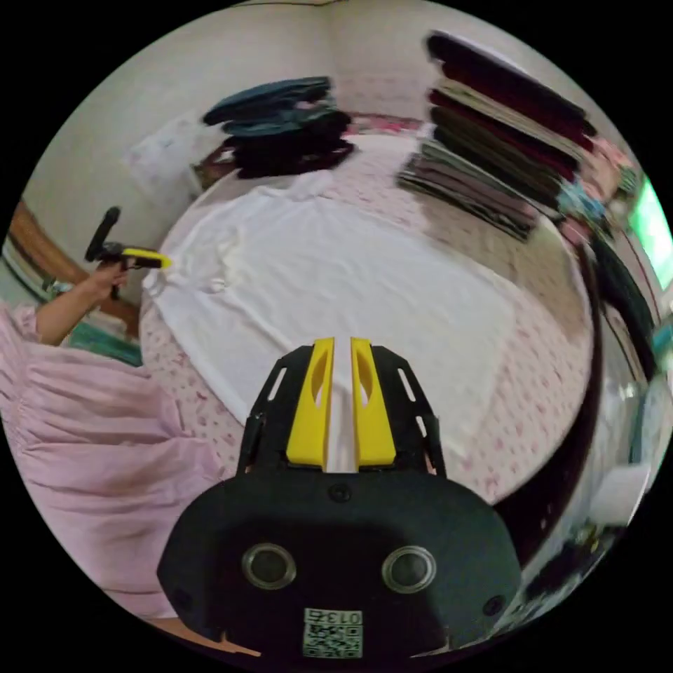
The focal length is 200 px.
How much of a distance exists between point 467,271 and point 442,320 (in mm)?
134

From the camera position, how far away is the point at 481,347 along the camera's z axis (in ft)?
0.844

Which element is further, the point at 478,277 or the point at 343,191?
the point at 343,191

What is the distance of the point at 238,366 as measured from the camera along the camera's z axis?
29.1cm

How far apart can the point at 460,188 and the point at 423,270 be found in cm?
31.0

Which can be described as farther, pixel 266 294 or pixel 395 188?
pixel 395 188

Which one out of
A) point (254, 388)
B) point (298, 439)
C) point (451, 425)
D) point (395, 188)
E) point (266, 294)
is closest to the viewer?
point (298, 439)

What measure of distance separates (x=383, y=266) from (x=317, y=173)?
443mm

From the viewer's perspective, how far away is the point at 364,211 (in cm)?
40.4

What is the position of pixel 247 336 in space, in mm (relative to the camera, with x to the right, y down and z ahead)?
(-146, -6, 308)

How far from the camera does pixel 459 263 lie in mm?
323

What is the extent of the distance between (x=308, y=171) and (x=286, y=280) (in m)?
0.469

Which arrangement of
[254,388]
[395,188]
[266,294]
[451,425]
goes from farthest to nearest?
[395,188] → [266,294] → [254,388] → [451,425]

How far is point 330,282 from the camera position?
0.330 metres

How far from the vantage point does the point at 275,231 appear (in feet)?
1.332

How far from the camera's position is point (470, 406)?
0.229 metres

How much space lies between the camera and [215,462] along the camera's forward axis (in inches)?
9.29

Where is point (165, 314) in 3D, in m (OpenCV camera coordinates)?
(-0.404, -0.061, 0.362)

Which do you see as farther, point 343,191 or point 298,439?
point 343,191

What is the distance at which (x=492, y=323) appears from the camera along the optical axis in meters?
0.270

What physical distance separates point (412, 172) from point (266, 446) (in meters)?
0.649

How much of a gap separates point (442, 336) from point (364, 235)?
254 mm

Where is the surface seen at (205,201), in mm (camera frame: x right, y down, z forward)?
(-521, -553, 567)
